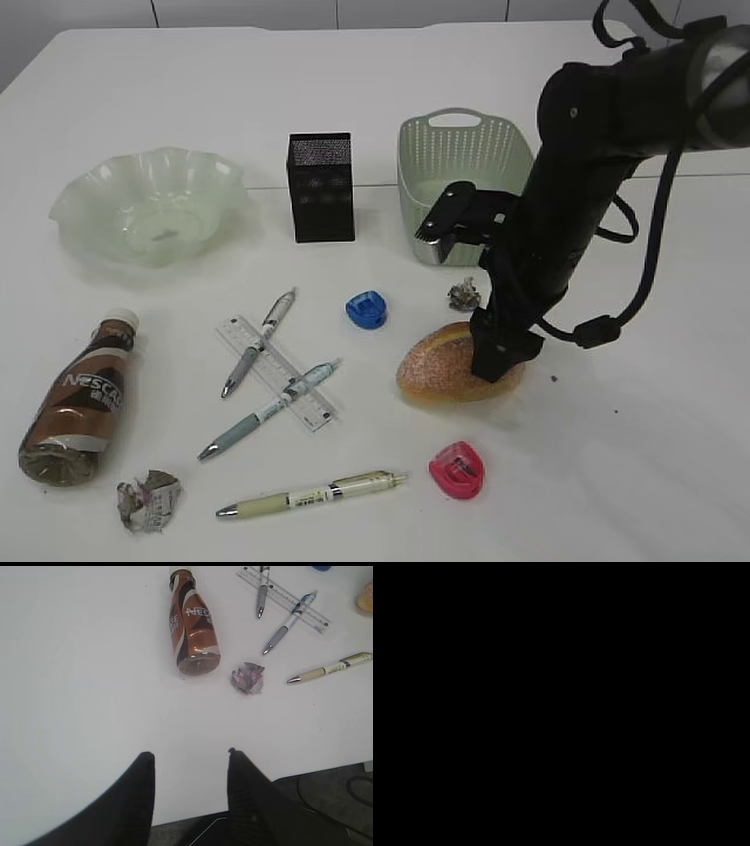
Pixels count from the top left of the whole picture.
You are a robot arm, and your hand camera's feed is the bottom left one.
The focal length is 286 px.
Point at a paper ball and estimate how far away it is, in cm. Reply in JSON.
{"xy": [249, 677], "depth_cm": 37.5}
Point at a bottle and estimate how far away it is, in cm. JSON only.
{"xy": [192, 624], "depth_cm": 35.2}
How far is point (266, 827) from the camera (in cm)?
7.0
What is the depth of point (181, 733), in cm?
36.3
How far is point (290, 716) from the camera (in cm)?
38.3
